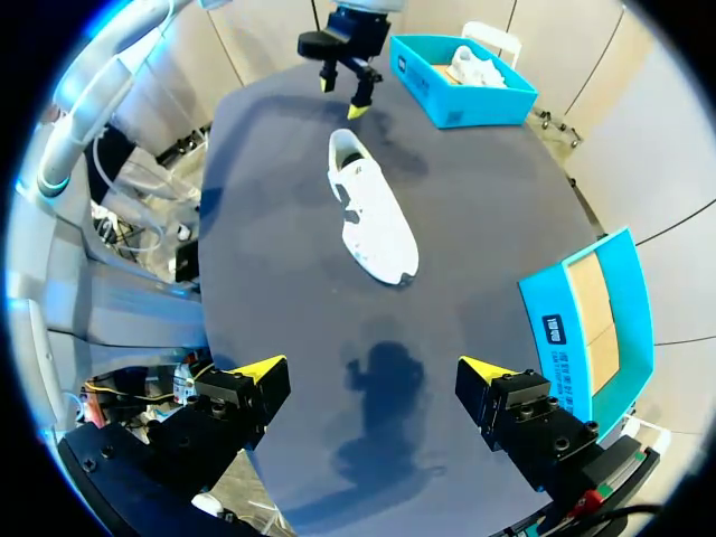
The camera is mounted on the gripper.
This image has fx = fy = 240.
Please work out how wide the shoe is. [centimeters] Tell me briefly.
I'd say 9.0 cm.
